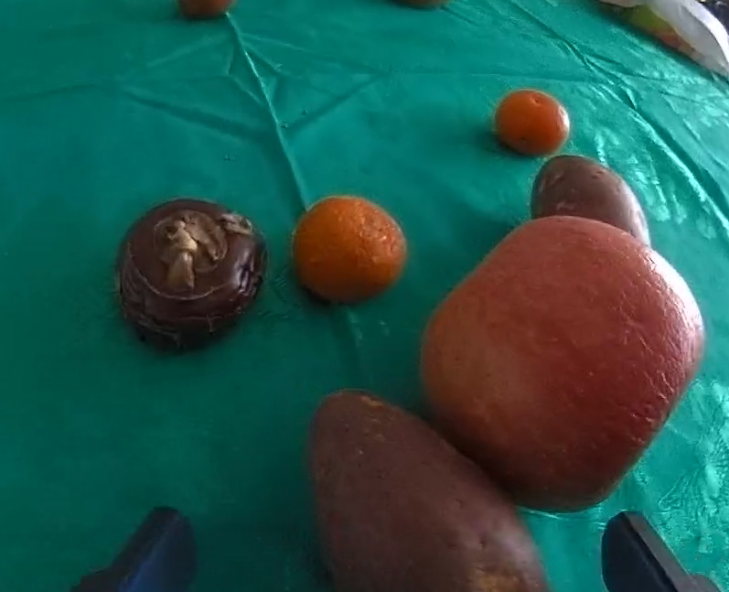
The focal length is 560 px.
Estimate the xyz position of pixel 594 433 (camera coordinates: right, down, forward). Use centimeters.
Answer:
(4.4, 2.5, 9.9)

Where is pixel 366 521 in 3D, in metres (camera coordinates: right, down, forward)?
(0.000, 0.040, 0.096)

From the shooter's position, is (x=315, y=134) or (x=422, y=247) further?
(x=315, y=134)

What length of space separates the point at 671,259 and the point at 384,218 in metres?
0.147

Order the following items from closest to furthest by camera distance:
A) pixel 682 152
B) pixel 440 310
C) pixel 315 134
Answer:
pixel 440 310
pixel 315 134
pixel 682 152

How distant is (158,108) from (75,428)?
139 mm

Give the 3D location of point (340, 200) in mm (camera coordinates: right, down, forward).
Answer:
(-7, -27, 161)

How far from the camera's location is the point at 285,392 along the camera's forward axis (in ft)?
0.477

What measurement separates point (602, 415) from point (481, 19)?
335 mm

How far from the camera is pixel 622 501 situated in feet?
0.478

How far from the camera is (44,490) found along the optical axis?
11.4cm

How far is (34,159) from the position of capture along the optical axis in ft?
0.591

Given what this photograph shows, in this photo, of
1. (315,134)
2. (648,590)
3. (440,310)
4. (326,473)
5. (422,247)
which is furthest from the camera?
(315,134)

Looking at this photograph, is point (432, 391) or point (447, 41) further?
point (447, 41)

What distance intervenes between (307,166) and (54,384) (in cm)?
11.9

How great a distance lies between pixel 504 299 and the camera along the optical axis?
0.362 ft

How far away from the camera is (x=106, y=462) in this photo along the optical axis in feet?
0.401

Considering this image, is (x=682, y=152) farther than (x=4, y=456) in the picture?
Yes

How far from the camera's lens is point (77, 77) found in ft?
0.712

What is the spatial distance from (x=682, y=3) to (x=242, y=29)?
448 mm

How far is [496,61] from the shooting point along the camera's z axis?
309 millimetres

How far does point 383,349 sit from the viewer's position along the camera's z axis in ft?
0.529
